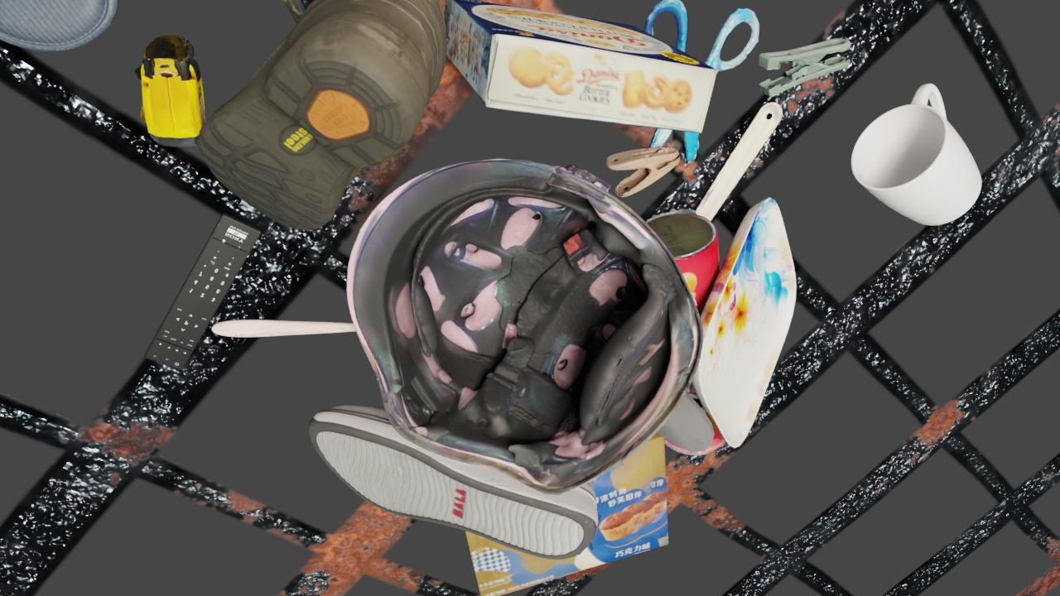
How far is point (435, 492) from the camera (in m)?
0.615
